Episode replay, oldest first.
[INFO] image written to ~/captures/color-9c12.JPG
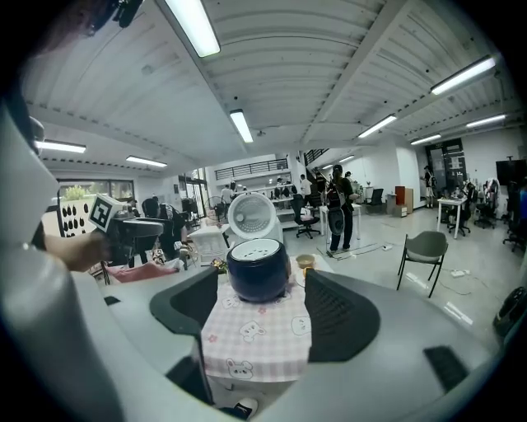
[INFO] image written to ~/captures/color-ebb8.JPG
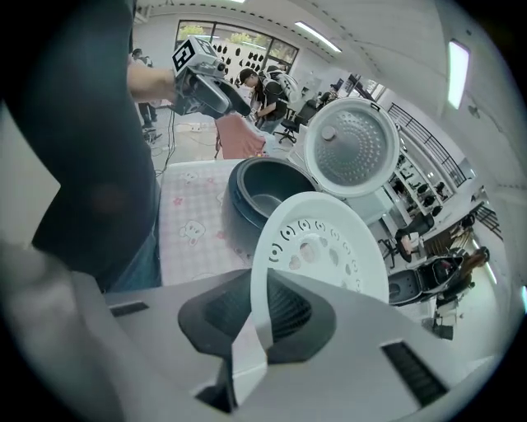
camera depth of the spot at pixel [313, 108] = 2.3 m
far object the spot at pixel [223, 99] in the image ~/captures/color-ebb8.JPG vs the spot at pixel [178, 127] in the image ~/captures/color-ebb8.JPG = The spot at pixel [178, 127] in the image ~/captures/color-ebb8.JPG
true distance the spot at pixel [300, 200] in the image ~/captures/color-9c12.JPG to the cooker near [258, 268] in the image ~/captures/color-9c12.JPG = 3.1 m
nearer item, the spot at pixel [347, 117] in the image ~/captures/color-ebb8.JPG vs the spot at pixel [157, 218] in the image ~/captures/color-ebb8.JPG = The spot at pixel [347, 117] in the image ~/captures/color-ebb8.JPG
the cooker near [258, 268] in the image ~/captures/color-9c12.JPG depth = 0.4 m
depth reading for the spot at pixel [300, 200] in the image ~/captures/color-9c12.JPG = 3.3 m
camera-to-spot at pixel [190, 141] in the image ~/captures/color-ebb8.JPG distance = 1.9 m
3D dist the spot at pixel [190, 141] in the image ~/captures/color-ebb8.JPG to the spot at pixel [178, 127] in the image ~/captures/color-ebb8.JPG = 0.7 m
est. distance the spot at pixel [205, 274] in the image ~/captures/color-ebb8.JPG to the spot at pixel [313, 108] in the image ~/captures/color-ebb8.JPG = 3.5 m
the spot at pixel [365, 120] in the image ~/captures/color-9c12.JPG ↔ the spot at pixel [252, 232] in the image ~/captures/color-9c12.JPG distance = 4.0 m
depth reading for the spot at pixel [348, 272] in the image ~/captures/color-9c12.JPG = 1.5 m
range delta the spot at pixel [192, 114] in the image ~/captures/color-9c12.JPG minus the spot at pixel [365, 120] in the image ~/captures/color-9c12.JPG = -0.5 m
